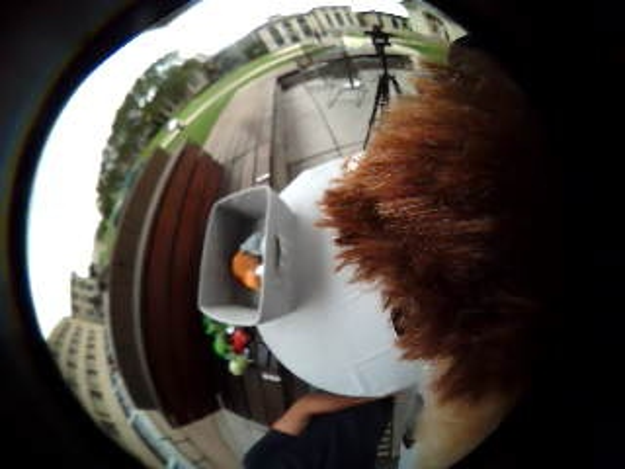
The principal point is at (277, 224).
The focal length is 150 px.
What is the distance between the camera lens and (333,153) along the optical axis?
1424mm

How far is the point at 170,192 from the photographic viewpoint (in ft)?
3.437

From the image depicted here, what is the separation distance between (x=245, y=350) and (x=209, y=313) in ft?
2.089

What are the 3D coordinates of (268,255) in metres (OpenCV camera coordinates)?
(-0.022, 0.072, 0.353)

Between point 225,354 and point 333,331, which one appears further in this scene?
point 225,354

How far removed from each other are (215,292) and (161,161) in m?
1.526

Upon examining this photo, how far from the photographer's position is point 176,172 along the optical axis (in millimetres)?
1113

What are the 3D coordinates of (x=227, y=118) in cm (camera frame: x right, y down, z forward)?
(-98.5, -208.9, 249.0)

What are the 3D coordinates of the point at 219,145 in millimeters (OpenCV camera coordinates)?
(-857, -1169, 1990)

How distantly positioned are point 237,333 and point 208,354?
496 mm

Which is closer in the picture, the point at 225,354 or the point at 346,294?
the point at 346,294

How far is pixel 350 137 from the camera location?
140.2 centimetres

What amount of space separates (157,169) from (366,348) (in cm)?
190.2

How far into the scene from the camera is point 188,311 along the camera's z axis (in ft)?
2.991

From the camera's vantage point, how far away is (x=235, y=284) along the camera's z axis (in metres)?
0.531

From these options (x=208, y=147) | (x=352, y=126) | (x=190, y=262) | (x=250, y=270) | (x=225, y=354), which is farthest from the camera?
(x=208, y=147)

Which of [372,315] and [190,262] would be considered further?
[190,262]

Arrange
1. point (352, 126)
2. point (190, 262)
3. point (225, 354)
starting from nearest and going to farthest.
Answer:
1. point (225, 354)
2. point (190, 262)
3. point (352, 126)

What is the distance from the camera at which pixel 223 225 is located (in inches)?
21.39

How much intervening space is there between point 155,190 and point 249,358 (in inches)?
61.10

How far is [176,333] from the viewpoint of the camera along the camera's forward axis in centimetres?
77.8

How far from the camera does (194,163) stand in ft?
4.187

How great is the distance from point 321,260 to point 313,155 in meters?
1.434
